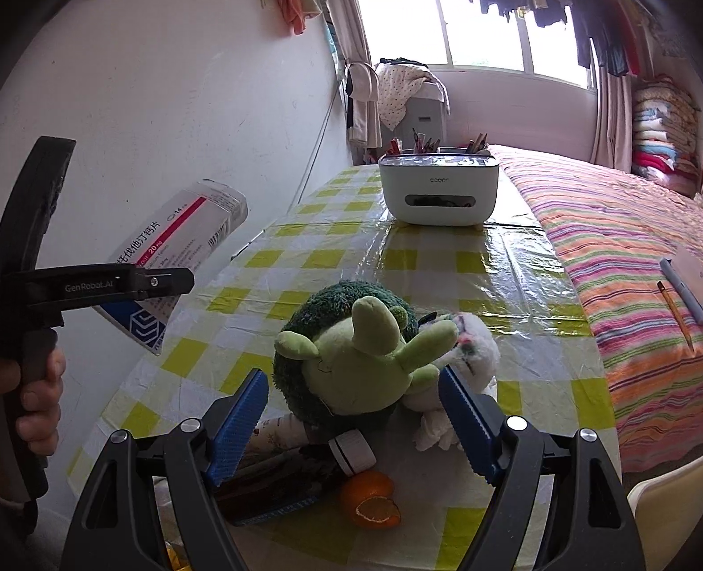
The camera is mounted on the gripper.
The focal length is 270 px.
Check: the white cap at (353, 450) nearer than 33 centimeters to camera?
yep
Which is closer: the white holder at (438, 190), the orange peel at (371, 503)?
the orange peel
Give the depth of the green stuffed toy at (349, 355) relative to the camera. Roughly is fine.
14 centimeters
The dark bottle at (273, 489) is further than the point at (211, 454) by how much? Roughly is fine.
7 centimeters
Please report the distance between the lens and the point at (219, 114). Roughly is fine.
61 centimeters
